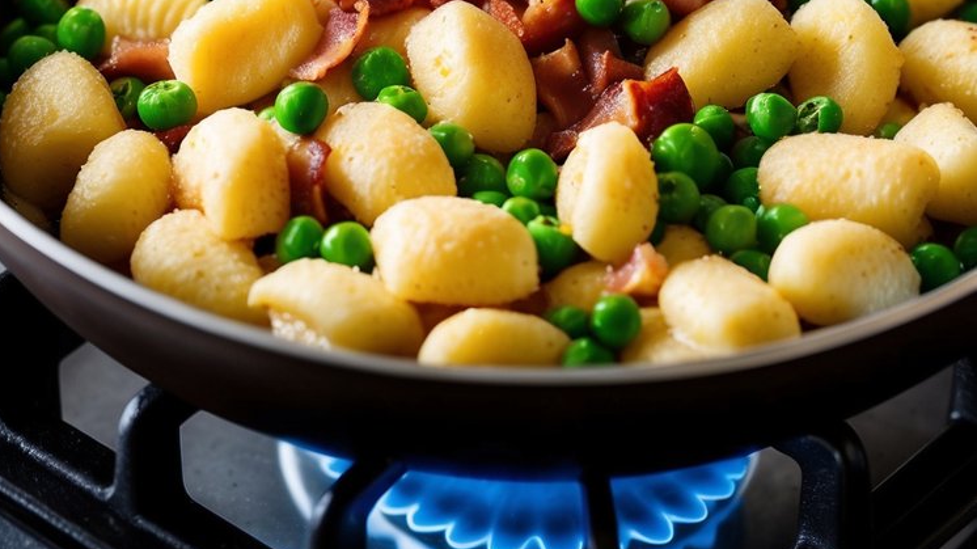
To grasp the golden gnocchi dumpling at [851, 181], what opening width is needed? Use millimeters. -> Roughly 16 millimeters.
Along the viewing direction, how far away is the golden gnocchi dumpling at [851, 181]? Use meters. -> Roughly 0.512 meters.
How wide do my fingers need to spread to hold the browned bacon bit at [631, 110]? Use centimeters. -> Roughly 1.3 centimeters.
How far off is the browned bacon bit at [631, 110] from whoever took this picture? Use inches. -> Roughly 20.7 inches.
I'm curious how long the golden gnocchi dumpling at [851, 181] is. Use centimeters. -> Roughly 3.2 centimeters.
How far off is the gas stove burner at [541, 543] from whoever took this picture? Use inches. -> Roughly 19.8 inches.
